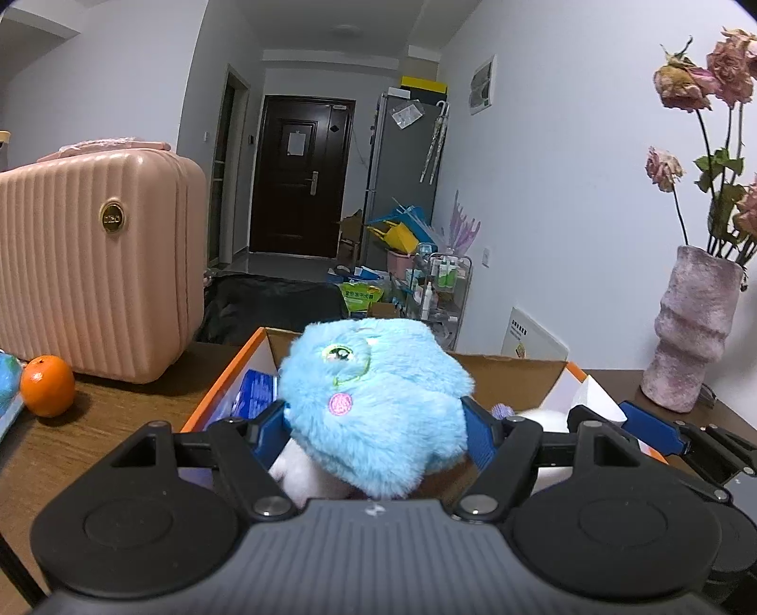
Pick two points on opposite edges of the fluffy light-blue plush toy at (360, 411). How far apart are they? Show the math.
True span ≈ 6.9 cm
Opposite edges: (284, 411), (463, 413)
Span in the image = √((463 − 284)² + (413 − 411)²) = 179 px
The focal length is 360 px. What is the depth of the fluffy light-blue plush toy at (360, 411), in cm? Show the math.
Distance from the camera = focal length × true span / span in the image = 360 × 6.9 / 179 = 13.9 cm
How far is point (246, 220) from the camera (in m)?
4.194
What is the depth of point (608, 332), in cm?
83.8
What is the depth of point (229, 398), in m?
0.233
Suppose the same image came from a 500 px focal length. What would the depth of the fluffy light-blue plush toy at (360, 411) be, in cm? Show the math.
Distance from the camera = focal length × true span / span in the image = 500 × 6.9 / 179 = 19.3 cm
